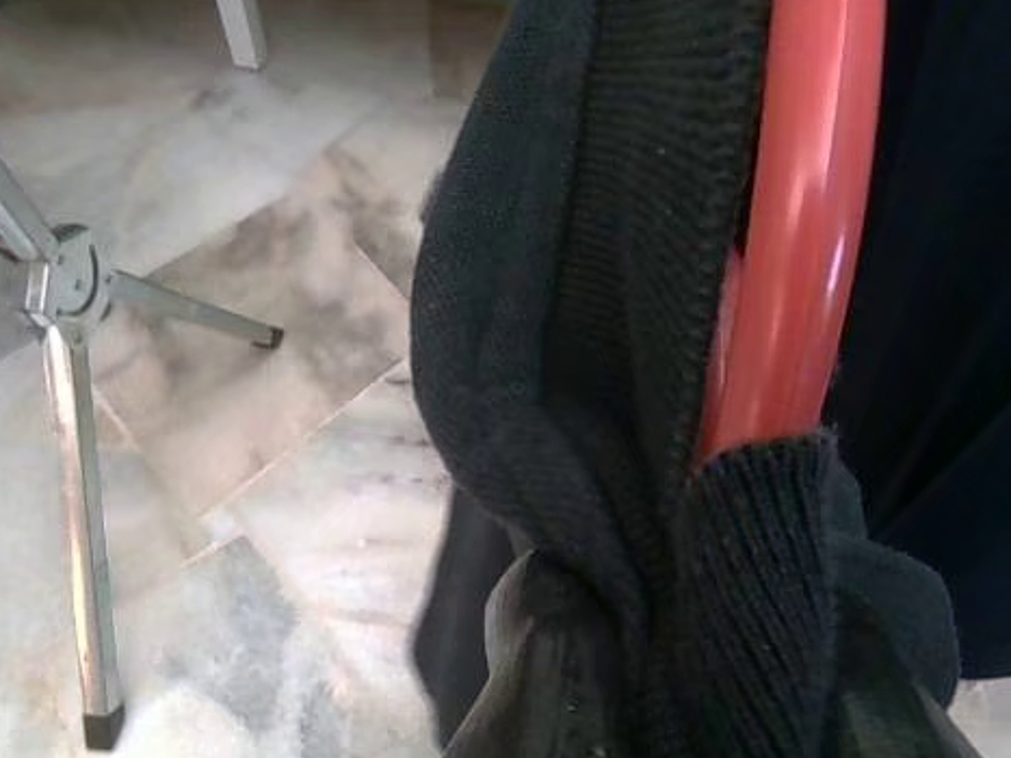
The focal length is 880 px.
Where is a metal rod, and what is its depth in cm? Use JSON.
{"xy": [63, 347], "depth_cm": 65.8}
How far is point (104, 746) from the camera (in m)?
0.743
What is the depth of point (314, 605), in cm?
83.2
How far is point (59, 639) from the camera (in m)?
0.790
